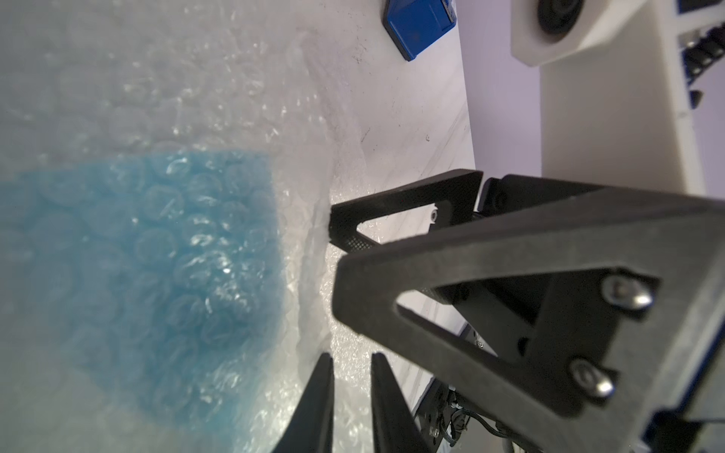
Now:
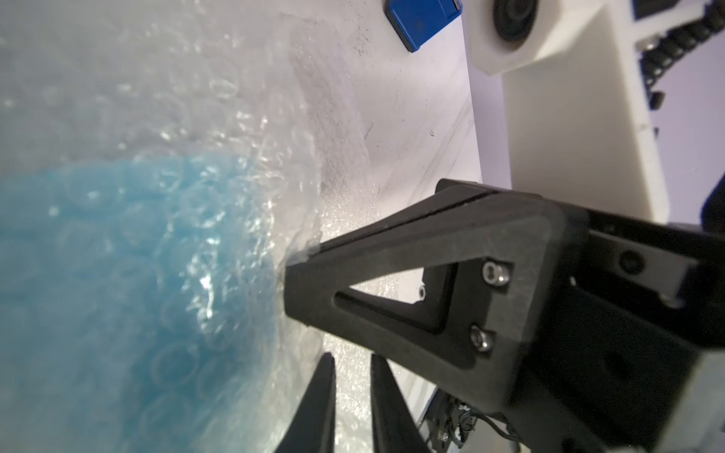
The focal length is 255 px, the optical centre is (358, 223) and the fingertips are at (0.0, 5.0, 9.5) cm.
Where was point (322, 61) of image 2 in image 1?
[321, 69]
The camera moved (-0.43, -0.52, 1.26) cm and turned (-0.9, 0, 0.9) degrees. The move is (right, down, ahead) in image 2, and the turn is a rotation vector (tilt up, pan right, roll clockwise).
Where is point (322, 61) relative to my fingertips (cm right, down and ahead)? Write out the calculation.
Match in image 1: (321, 69)
Lens distortion: small
Corrected for the turn = (321, 69) rotated by (0.9, 0, -0.9) degrees = (318, 64)
Disparity in x = 318 - 322 = -4 px, too small to triangulate
Depth: about 20.8 cm
Right of the camera: about -2.9 cm
Down from the camera: about -12.4 cm
Offset = (right, down, depth) - fingertips = (-2.9, -12.4, 20.8) - (0.0, 5.0, 9.5) = (-2.9, -17.4, 11.3) cm
Between the fingers? no
